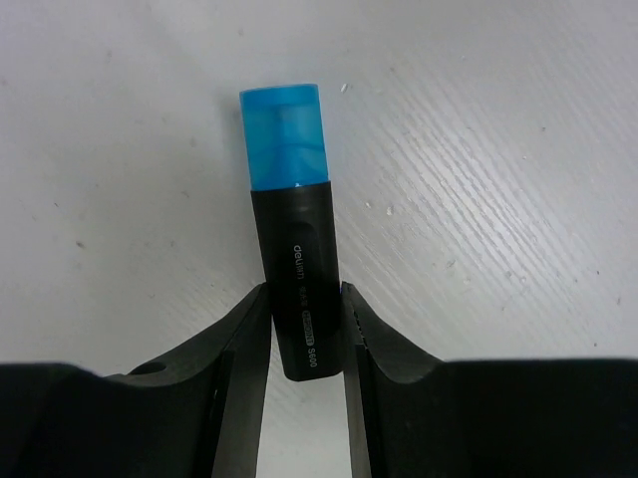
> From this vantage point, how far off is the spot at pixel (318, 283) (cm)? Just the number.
13.6
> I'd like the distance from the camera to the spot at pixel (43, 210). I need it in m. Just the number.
0.159
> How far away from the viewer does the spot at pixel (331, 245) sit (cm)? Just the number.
13.8
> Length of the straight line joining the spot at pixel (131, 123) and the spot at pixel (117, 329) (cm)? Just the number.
8.6
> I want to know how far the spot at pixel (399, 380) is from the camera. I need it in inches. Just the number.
1.5
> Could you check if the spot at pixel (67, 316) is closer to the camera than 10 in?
yep
